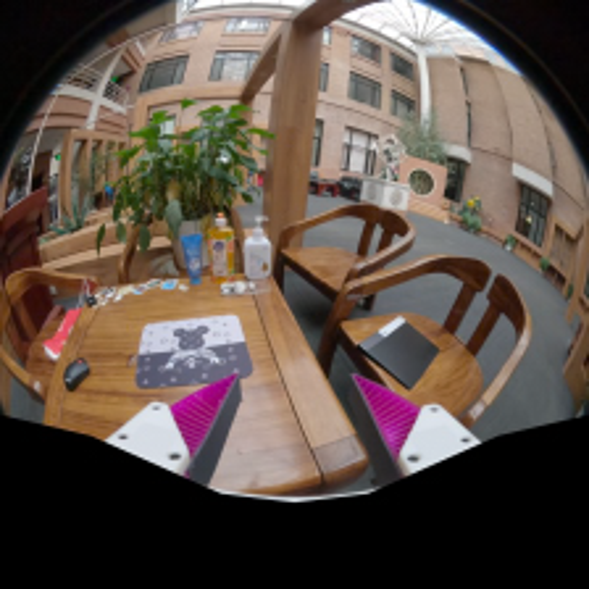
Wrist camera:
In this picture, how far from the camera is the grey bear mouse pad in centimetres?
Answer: 45.6 cm
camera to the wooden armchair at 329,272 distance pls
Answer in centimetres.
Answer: 122.8 cm
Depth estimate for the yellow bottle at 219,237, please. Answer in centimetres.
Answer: 62.9 cm
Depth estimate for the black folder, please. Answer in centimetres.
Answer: 71.8 cm
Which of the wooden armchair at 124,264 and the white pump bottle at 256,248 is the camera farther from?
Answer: the wooden armchair
